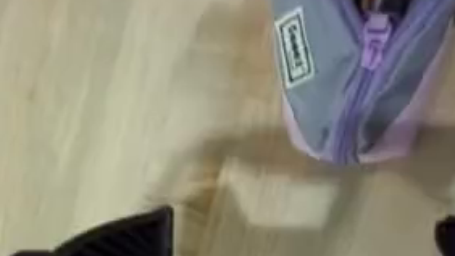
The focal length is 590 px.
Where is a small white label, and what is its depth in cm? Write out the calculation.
Pixel: (291, 28)
Opposite edges: (290, 13), (300, 82)
Apparent span = √((300 − 290)² + (82 − 13)²) = 70 px
Actual span ≈ 3.8 cm
Distance = focal length × actual span ÷ apparent span = 590 × 3.8 ÷ 70 = 32.0 cm
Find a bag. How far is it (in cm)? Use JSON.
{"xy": [358, 61], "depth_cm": 28.0}
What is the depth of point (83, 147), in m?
0.406
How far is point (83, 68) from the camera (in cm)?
40.7
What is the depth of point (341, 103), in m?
0.295
